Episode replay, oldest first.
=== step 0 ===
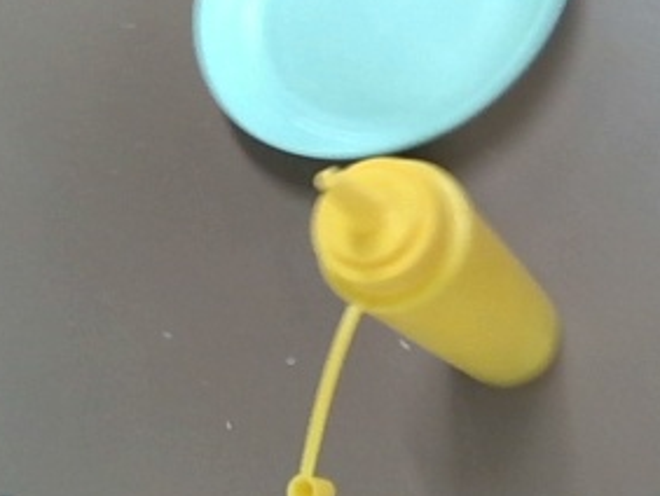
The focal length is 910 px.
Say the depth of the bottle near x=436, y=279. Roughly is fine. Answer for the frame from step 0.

Around 26 centimeters.

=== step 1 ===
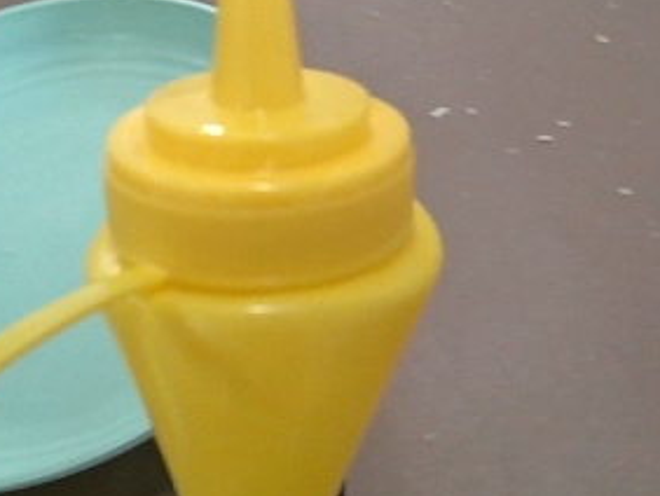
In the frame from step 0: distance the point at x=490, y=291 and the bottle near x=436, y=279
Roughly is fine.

About 4 centimeters.

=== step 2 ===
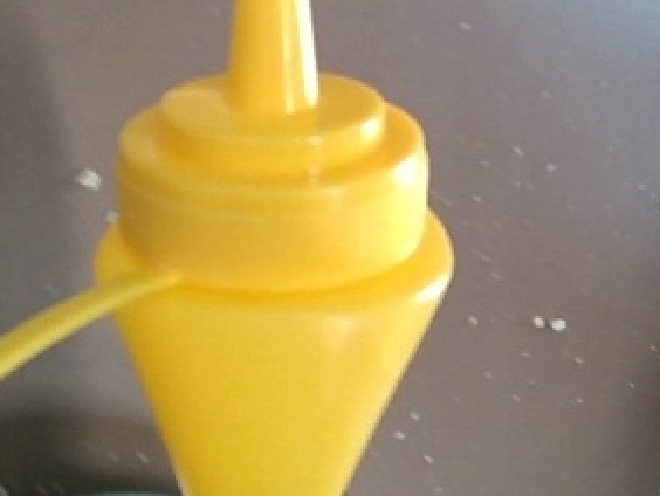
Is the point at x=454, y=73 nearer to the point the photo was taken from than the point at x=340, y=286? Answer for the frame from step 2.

No.

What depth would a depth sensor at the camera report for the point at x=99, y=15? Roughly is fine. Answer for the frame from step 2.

It's 20 centimeters away.

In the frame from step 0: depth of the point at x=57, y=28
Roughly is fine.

I'd estimate 56 centimeters.

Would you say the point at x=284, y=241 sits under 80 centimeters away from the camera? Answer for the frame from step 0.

Yes.

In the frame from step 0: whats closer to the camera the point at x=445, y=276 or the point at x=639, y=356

It's the point at x=445, y=276.

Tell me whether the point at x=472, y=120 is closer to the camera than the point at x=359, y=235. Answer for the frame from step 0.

No.

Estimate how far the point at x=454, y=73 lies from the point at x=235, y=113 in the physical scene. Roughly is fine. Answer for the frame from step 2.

The distance is about 19 centimeters.

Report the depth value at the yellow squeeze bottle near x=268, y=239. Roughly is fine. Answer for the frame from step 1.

It's 10 centimeters away.

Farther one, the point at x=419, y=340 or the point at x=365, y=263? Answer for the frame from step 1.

That would be the point at x=419, y=340.

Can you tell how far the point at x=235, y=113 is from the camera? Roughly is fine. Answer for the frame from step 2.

Roughly 11 centimeters.

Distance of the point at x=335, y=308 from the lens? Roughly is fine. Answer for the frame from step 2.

It's about 10 centimeters away.

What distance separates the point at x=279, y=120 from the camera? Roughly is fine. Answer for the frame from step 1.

Looks like 10 centimeters.

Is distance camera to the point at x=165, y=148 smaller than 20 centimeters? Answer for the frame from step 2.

Yes.

